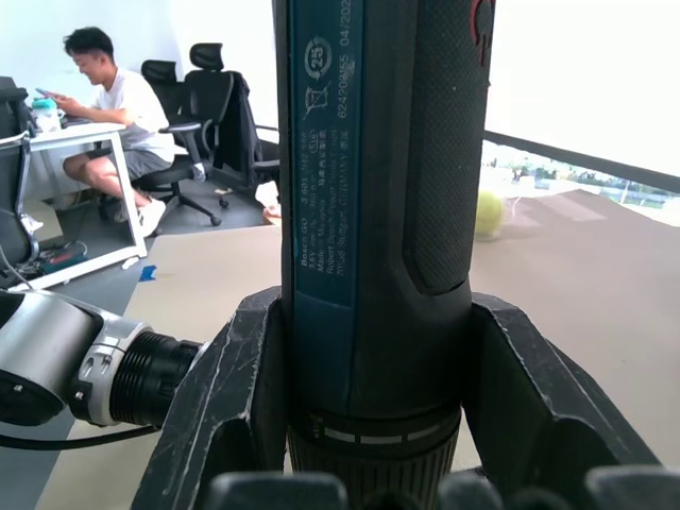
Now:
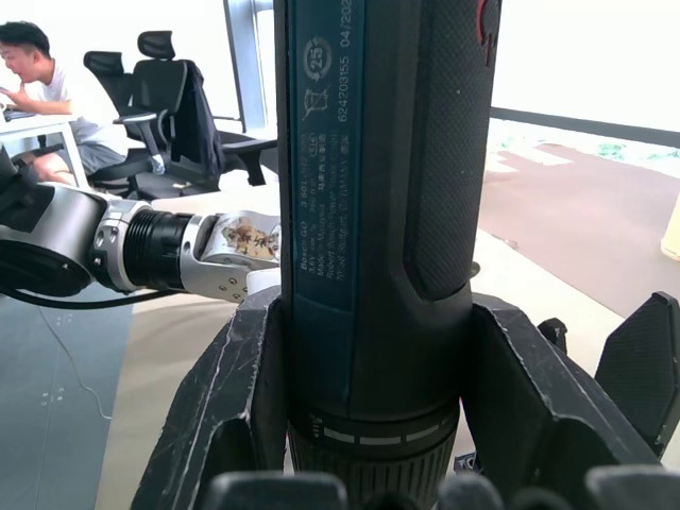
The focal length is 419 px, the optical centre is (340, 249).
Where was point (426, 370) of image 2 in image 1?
on the gripper
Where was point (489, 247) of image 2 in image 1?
hidden
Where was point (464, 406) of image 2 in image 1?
on the gripper
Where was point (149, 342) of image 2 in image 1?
hidden
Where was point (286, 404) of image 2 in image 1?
on the gripper
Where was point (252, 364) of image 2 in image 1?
on the gripper
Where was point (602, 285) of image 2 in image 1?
hidden
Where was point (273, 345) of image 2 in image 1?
on the gripper
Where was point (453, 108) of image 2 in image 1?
on the gripper
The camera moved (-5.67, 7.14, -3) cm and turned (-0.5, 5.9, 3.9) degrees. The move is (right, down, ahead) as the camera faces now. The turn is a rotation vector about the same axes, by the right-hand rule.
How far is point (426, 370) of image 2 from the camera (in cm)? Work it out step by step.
Same point in image 1: it moves with the camera, so can't triangulate
Estimated depth ≈ 7.4 cm
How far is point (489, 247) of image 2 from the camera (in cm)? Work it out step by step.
Same point in image 1: hidden, so can't triangulate
Estimated depth ≈ 46.4 cm
